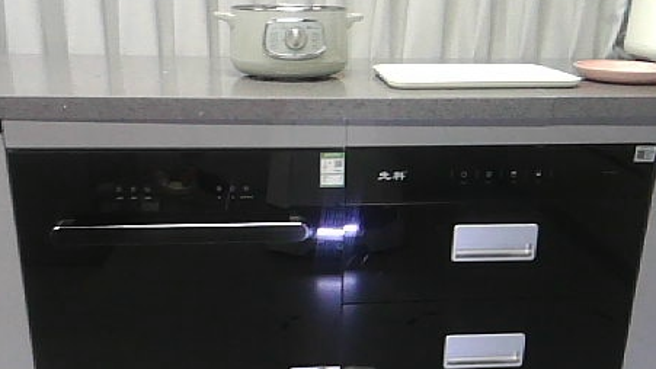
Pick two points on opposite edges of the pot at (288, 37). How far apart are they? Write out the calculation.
Real span ≈ 13.4 cm
Edges: (288, 5), (288, 77)
Span in pixels = 77 - 5 = 72 px
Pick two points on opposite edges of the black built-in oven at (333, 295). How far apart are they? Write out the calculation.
Real span ≈ 115.7 cm
Edges: (26, 299), (631, 292)
Span in pixels = √((631 - 26)² + (299 - 292)²) = 605 px
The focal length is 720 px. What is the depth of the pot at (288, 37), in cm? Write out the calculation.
Distance = focal length · real span / span in pixels = 720 · 13.4 / 72 = 134.0 cm
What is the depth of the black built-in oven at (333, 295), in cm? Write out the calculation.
Distance = focal length · real span / span in pixels = 720 · 115.7 / 605 = 137.7 cm
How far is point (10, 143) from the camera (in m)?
1.220
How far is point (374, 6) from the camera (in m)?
1.804
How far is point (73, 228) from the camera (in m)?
1.266
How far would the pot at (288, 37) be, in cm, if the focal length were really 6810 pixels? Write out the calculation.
Distance = focal length · real span / span in pixels = 6810 · 13.4 / 72 = 1267.4 cm
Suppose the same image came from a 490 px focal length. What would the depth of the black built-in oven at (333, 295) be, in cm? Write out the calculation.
Distance = focal length · real span / span in pixels = 490 · 115.7 / 605 = 93.7 cm
